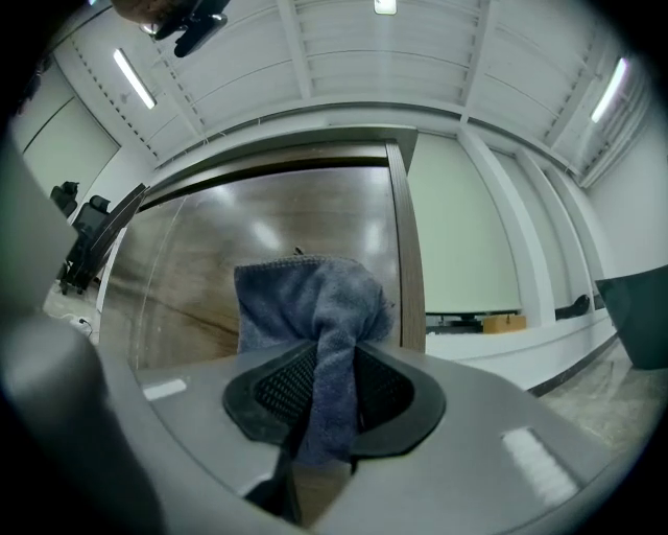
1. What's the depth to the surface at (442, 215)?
919 millimeters.
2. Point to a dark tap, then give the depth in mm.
The camera can't see the dark tap from here.
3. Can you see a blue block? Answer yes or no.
No.
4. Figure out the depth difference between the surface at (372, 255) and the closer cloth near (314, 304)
21 millimeters.
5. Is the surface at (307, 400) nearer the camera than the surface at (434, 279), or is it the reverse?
The surface at (307, 400).
